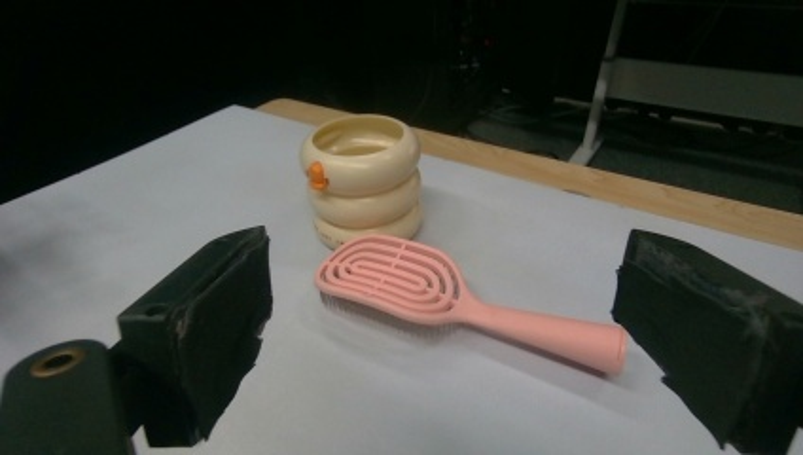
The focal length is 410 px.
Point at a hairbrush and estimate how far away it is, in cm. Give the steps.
Location: (446, 296)
Endpoints: (332, 255), (623, 352)
Size in pixels = sqrt((623 - 332)^2 + (352 - 255)^2) = 307 px
Actual size ≈ 21.7 cm
Distance = focal length * actual size / size in pixels = 410 * 21.7 / 307 = 29.0 cm
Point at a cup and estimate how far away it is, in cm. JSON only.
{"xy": [364, 179], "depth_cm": 32.2}
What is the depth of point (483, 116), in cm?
207.9
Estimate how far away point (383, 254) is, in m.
0.326
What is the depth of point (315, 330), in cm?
31.1
